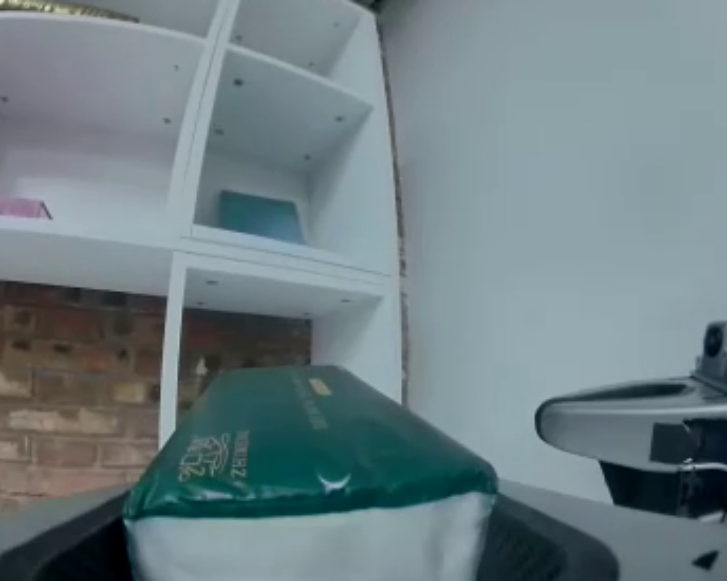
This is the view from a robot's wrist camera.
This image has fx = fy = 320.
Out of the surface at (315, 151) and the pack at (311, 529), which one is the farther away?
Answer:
surface at (315, 151)
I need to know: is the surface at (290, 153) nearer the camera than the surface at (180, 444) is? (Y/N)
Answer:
N
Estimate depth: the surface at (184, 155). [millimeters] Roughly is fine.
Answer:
314
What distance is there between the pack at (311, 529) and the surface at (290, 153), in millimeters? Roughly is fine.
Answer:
675
